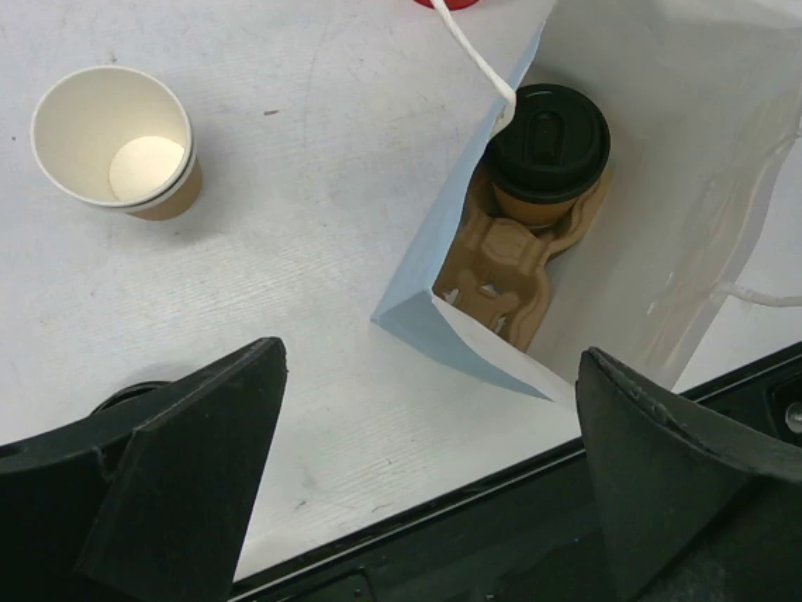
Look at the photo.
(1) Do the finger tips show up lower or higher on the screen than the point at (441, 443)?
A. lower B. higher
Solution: B
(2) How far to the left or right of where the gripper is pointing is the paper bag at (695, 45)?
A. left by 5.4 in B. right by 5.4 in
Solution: B
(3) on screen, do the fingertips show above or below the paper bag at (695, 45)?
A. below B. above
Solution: A
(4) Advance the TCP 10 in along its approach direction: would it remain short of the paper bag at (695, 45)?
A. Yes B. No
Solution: B
